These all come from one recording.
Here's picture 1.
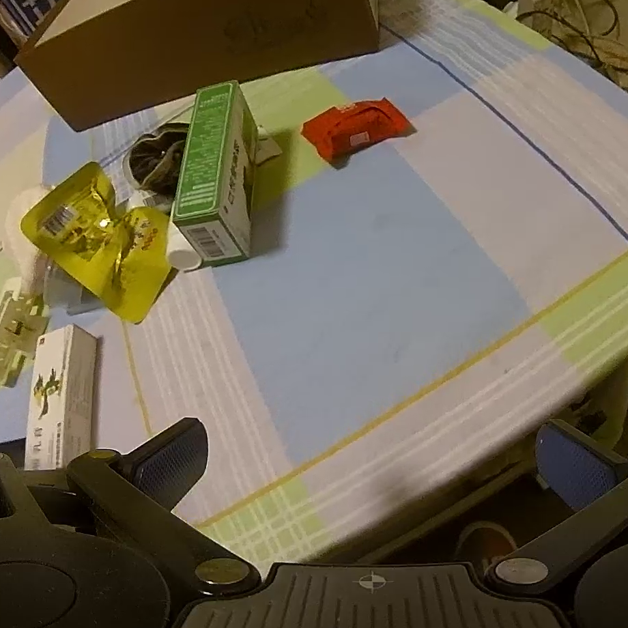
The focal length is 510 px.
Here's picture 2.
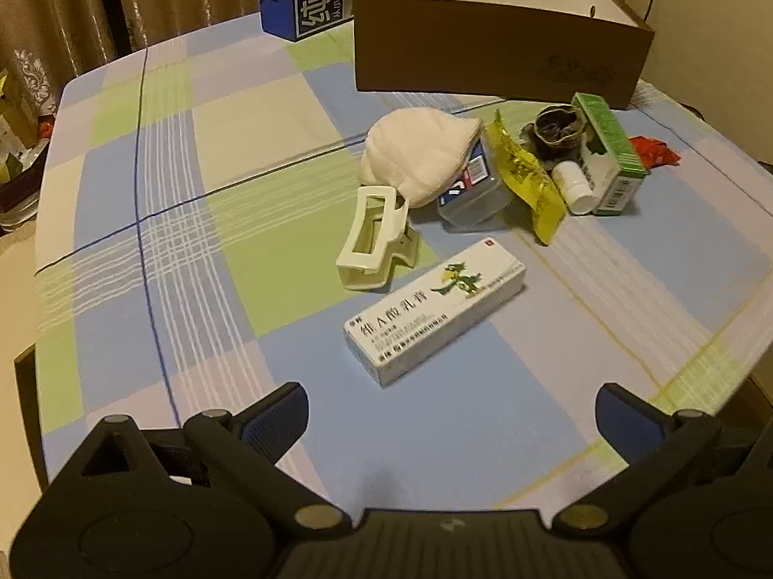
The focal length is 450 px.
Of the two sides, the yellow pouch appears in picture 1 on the left.
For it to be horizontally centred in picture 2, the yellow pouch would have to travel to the left.
